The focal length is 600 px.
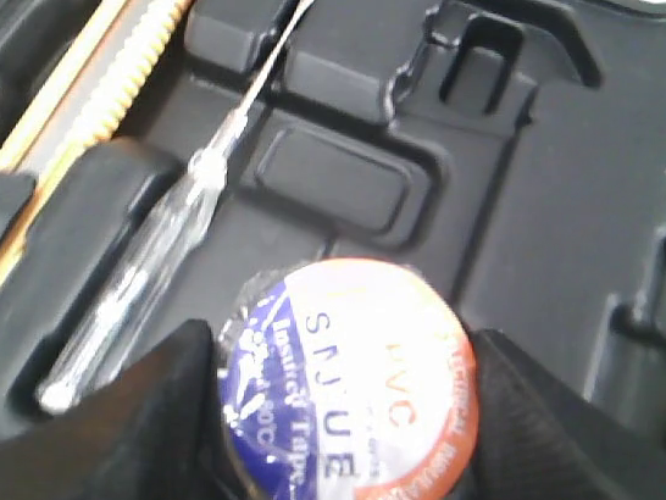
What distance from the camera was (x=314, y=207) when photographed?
159 mm

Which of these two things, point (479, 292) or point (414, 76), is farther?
point (414, 76)

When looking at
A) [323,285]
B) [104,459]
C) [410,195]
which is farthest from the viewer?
[410,195]

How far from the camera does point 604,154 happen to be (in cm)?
16.0

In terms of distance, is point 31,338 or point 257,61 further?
point 257,61

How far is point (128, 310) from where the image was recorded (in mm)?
144

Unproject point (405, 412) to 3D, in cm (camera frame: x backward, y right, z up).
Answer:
(-8.4, 1.0, -2.2)

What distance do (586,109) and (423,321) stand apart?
0.092 metres

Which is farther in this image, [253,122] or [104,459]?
[253,122]

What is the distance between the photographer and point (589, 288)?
146 mm

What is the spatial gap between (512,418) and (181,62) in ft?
0.451

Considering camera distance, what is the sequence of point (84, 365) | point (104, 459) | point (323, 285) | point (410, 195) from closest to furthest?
point (104, 459)
point (323, 285)
point (84, 365)
point (410, 195)

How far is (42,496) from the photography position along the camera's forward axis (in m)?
0.063

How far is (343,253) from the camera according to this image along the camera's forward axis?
0.151 m

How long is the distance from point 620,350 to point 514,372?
0.210ft

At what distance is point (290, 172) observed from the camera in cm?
16.4

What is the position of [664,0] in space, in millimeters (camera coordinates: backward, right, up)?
(-178, 98, 74)

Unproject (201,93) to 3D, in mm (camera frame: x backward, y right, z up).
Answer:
(-174, -38, 46)

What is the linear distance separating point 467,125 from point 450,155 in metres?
0.012

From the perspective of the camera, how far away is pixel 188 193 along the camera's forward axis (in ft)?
0.511

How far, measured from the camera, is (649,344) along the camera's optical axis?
5.95 inches

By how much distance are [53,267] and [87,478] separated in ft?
0.299

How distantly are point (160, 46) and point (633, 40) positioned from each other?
0.138m
